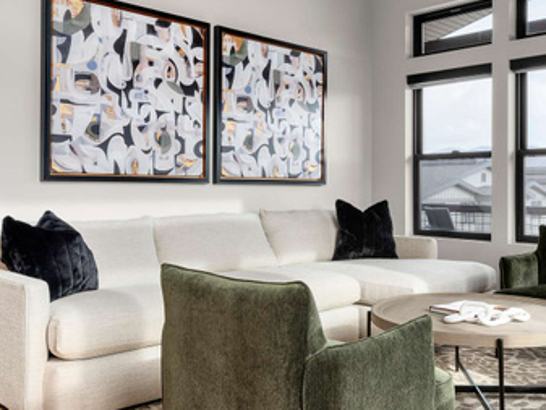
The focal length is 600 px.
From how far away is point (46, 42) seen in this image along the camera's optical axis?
363cm

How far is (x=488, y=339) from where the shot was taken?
2.27 metres

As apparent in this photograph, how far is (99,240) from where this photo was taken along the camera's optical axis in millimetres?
3524

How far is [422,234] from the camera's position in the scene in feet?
17.7

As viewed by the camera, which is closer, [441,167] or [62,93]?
[62,93]

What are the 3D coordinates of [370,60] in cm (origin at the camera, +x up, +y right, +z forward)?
(136, 92, 554)

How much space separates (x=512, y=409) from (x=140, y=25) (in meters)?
3.16

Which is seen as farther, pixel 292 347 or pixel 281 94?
pixel 281 94

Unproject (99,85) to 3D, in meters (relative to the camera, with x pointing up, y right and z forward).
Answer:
(0.74, -1.06, 3.82)

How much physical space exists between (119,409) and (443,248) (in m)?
3.19

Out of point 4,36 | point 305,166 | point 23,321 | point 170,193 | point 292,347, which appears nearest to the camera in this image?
point 292,347

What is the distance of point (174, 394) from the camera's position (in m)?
1.93

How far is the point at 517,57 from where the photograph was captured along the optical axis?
14.7 feet

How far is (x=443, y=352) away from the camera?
3675 millimetres

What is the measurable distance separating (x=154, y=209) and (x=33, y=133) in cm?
90

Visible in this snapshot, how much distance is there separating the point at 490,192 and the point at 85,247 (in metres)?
3.19

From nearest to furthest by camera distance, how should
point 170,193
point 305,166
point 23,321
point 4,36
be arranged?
point 23,321, point 4,36, point 170,193, point 305,166

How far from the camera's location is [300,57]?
492 cm

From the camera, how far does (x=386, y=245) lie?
14.9 ft

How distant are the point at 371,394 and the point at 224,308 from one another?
46cm

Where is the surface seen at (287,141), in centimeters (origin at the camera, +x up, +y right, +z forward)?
(51, 12, 487)

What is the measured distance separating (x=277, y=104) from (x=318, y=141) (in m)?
0.54

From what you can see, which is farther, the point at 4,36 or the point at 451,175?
the point at 451,175
